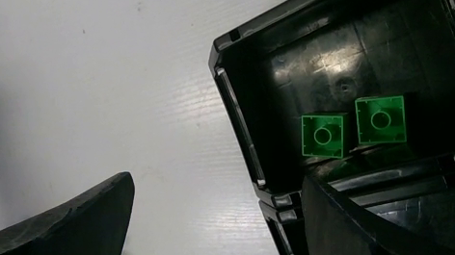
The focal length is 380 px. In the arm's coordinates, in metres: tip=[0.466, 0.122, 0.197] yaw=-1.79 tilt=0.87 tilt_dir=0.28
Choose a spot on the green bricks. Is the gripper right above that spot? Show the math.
Green bricks: pixel (323, 136)
Where the gripper would land: (325, 135)
Offset right in the picture: about -0.003 m
Offset up in the picture: about -0.002 m
Picture right, in the arm's axes = (cos(yaw), sin(yaw)) = (cos(-1.79), sin(-1.79)) = (-0.217, -0.976)
Picture up, in the arm's axes = (-sin(yaw), cos(yaw)) = (0.976, -0.217)
Move = offset right * picture right + offset up * picture up = -0.003 * (-0.217, -0.976) + (-0.002) * (0.976, -0.217) = (-0.001, 0.003) m
New position = tip + move = (0.466, 0.122) + (-0.001, 0.003) = (0.465, 0.125) m
Distance to move = sqrt((-0.001)^2 + 0.003^2) = 0.003 m
Lined up (within 0.02 m)? 0.003 < 0.02, so yes
